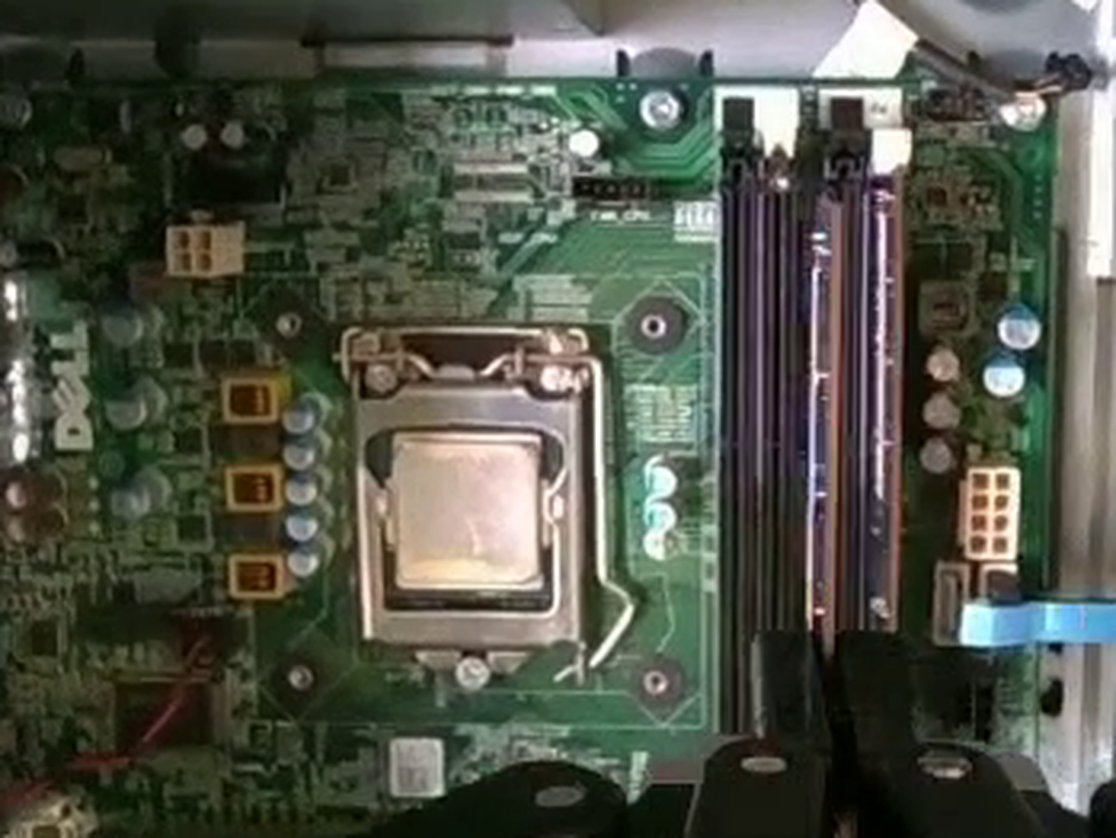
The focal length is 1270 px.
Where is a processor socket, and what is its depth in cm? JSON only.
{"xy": [484, 420], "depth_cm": 25.5}
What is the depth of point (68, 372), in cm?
26.0
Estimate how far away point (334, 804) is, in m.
0.27
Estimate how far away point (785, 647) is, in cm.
15.7
